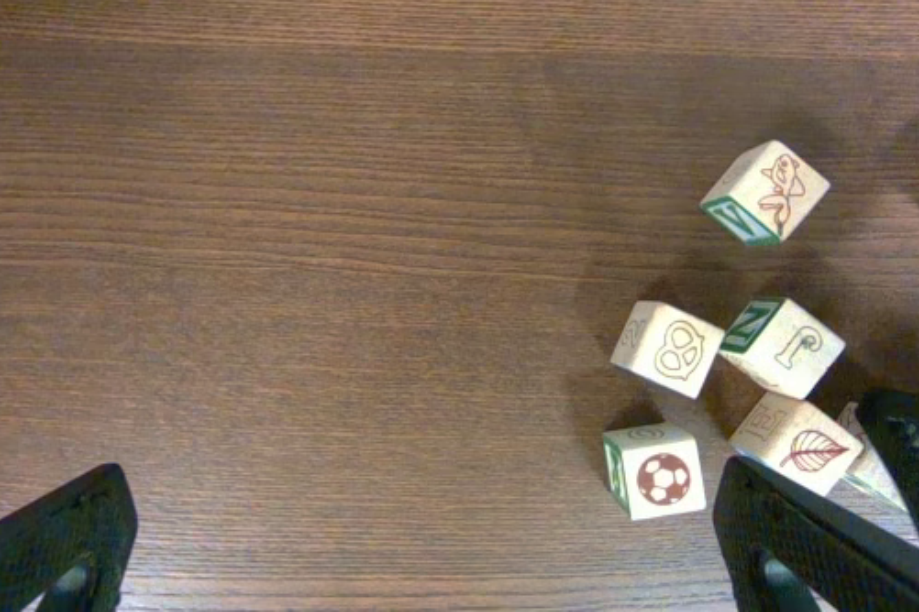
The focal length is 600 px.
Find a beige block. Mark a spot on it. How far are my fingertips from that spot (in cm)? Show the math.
Where the fingertips would meet: pixel (423, 495), depth: about 9.5 cm
Beige block: pixel (666, 349), depth: about 24.0 cm
Ahead = object depth - fingertip depth = 24.0 - 9.5 = 14.5 cm
Right of the fingertips: about 9.7 cm
Down from the fingertips: about -0.8 cm
Distance = sqrt(ahead^2 + right^2 + down^2) = sqrt(14.5^2 + 9.7^2 + (-0.8)^2) = 17.5 cm
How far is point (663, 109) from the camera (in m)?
0.274
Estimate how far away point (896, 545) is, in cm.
7.1
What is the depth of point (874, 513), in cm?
26.7
